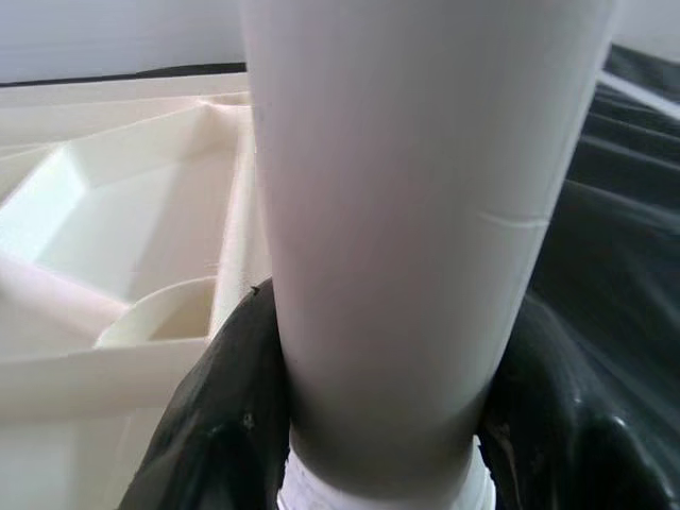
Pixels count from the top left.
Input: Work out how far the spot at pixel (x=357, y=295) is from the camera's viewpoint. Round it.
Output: 5 cm
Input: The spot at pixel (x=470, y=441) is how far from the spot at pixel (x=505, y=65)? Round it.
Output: 6 cm
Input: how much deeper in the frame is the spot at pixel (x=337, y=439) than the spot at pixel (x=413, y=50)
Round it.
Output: 2 cm
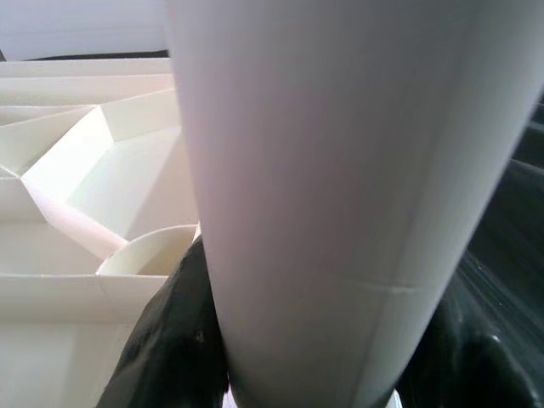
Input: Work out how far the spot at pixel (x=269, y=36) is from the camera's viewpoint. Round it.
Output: 4 cm
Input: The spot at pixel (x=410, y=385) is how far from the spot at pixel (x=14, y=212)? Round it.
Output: 24 cm
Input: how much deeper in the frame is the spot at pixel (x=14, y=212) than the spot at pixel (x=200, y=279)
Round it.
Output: 15 cm
